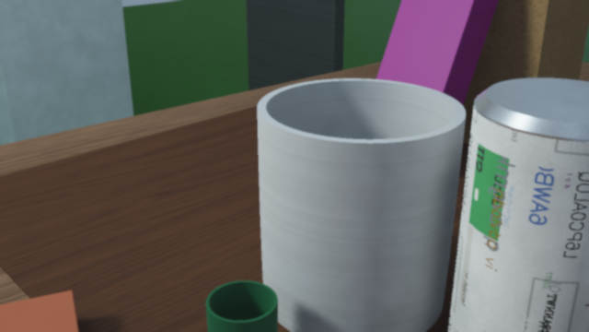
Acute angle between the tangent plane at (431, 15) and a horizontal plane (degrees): 65
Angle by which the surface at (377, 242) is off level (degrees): 89
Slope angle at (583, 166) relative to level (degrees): 90
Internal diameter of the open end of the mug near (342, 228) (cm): 9
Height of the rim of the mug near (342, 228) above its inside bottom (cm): 10
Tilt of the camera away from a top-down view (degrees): 67
